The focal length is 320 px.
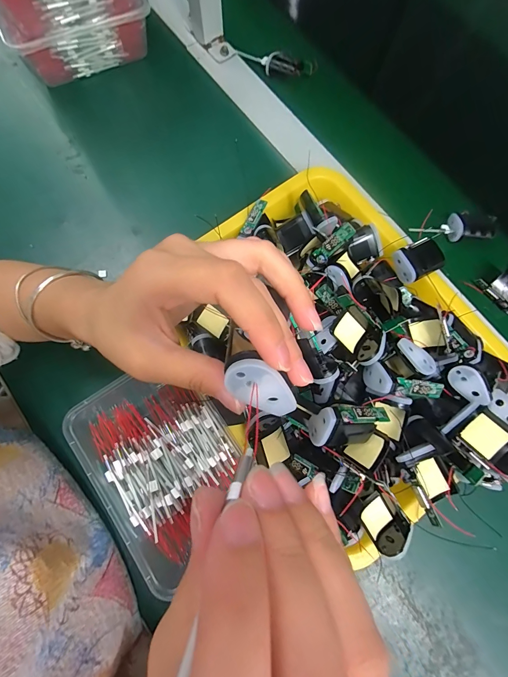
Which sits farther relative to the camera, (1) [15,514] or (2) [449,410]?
(2) [449,410]

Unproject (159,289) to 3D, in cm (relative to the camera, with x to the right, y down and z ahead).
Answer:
(-3.7, -1.9, 12.4)

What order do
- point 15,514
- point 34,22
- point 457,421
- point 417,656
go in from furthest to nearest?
point 34,22, point 417,656, point 457,421, point 15,514

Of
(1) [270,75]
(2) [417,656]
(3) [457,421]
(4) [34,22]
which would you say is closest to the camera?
(3) [457,421]

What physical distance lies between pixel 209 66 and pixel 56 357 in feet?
1.37

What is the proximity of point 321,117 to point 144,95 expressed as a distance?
0.25m

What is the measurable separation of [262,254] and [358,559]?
26.7cm

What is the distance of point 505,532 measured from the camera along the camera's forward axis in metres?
0.30

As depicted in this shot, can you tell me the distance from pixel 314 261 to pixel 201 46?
1.168 feet

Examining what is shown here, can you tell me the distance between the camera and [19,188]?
37.4 cm

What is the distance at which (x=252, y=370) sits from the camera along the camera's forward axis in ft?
0.40

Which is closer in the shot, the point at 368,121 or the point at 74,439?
the point at 74,439

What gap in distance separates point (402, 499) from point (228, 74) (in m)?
0.54

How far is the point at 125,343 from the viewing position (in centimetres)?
14.3

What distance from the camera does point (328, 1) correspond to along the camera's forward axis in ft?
2.20

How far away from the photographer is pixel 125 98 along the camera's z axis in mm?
403

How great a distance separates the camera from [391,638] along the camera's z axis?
0.28m

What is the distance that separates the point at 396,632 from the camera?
0.28 meters

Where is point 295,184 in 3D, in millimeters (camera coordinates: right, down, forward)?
(45, -169, 346)

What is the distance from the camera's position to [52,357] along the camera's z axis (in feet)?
1.00

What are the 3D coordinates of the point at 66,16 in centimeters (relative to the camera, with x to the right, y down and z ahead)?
(-20.7, -35.7, 34.8)

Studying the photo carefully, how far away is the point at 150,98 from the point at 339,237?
0.33 meters

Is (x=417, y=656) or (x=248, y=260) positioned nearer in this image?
(x=248, y=260)
